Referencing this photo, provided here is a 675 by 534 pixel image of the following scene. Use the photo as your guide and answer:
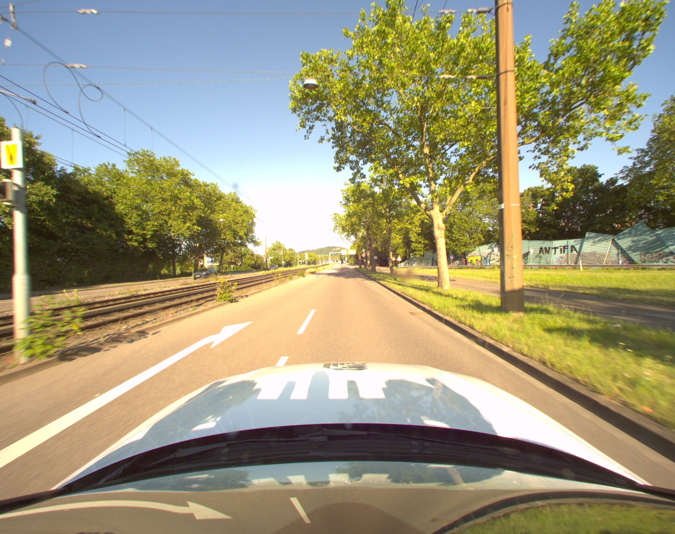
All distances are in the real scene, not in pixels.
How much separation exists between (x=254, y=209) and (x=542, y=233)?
5894cm

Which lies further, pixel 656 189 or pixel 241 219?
pixel 241 219

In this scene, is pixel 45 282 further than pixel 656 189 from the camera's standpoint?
No

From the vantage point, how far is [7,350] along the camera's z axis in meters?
5.10

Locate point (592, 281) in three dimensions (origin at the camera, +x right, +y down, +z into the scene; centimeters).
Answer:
(1474, 82, 1520)

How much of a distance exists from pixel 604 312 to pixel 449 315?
4741 mm

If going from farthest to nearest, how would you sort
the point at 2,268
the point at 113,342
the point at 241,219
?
the point at 241,219 > the point at 2,268 > the point at 113,342

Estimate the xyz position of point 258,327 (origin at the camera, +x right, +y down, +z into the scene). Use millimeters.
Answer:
(-1877, 1434, 6446)

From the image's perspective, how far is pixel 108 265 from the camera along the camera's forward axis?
31.5m

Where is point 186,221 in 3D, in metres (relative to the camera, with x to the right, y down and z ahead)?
(-21.56, -6.36, 38.27)

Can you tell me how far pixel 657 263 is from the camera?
28.5m

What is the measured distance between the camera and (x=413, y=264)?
211 ft

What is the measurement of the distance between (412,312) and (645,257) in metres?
38.8

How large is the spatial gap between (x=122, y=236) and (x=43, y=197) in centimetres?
1032

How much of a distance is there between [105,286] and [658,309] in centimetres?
3778

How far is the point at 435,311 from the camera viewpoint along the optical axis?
24.4 feet

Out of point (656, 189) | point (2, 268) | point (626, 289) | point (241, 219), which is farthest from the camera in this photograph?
point (241, 219)

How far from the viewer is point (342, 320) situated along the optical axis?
713 cm

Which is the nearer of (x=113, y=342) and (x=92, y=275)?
(x=113, y=342)

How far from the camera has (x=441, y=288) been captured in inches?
472

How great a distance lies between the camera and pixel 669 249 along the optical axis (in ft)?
91.2

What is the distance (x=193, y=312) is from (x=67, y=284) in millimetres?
29162

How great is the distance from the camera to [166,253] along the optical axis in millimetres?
41438
